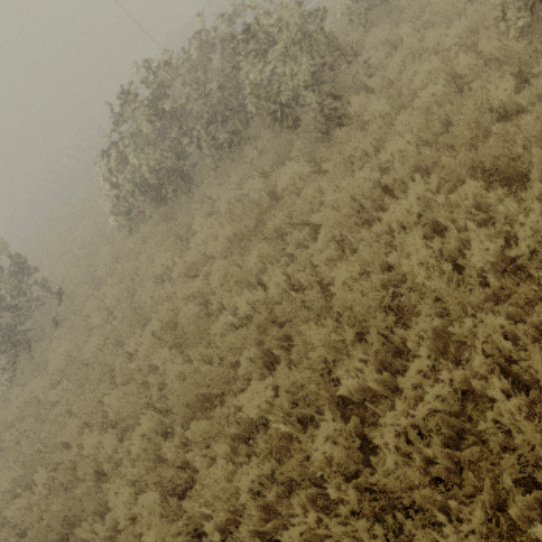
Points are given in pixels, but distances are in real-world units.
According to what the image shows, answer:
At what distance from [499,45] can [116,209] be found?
1178cm

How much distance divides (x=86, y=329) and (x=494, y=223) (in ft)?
36.2

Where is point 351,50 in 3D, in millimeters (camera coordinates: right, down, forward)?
(1954, -5389, 11503)

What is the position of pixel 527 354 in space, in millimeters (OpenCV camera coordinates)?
(2338, 720, 4802)

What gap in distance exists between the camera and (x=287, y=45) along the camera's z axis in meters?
10.0

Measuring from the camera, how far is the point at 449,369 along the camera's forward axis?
5440mm

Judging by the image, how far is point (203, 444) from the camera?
700cm

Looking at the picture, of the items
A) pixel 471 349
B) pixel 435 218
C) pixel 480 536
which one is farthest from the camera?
pixel 435 218

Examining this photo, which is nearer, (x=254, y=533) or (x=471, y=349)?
(x=471, y=349)

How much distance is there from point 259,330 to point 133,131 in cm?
868

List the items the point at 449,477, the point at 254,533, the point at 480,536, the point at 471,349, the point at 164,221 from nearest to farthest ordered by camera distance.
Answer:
the point at 480,536, the point at 449,477, the point at 471,349, the point at 254,533, the point at 164,221

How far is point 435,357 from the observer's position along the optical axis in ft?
19.0

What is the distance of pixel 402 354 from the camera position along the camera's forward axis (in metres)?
6.14

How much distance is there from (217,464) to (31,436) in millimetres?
7184

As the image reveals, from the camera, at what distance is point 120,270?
14336 millimetres

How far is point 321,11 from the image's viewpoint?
33.2 feet

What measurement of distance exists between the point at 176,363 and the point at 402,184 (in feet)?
16.9

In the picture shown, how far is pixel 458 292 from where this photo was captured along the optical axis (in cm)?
552

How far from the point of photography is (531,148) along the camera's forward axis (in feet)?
19.0

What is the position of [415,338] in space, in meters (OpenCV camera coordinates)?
(1.60, 0.71, 5.79)

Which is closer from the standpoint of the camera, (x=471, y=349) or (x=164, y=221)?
(x=471, y=349)

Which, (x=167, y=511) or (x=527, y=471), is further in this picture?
(x=167, y=511)
